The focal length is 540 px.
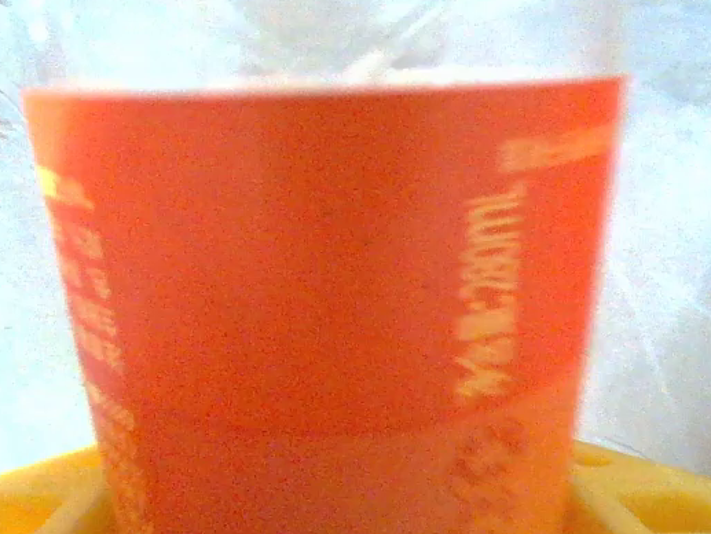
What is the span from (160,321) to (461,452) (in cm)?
3.1

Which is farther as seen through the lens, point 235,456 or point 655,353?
point 655,353

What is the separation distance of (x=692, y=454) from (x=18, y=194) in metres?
0.142

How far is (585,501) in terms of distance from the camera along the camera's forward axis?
0.224ft

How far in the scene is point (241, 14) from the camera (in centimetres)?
8.6

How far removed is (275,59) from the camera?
88 mm

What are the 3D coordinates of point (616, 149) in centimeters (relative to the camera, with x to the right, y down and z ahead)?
(4.6, -2.1, 9.6)

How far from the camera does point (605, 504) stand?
0.067 m

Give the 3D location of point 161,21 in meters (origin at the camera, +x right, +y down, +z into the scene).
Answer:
(-0.032, -0.040, 0.086)

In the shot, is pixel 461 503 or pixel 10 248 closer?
pixel 461 503

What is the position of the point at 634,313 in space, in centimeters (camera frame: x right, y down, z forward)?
(5.4, 0.9, 10.5)

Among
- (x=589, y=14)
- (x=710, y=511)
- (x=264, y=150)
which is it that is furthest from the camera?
(x=589, y=14)

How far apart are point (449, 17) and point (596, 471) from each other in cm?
7.2

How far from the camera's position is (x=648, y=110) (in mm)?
94

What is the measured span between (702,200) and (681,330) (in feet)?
0.084

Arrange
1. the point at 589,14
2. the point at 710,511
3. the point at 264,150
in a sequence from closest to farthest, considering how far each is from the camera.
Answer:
the point at 264,150 < the point at 710,511 < the point at 589,14

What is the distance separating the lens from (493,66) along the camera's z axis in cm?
9.1

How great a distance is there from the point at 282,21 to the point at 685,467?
119 mm

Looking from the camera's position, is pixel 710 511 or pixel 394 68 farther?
pixel 394 68

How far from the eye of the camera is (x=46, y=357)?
0.331 feet

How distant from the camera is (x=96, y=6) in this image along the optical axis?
0.084 meters

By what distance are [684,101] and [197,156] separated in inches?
3.47

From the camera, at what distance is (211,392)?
0.049 m
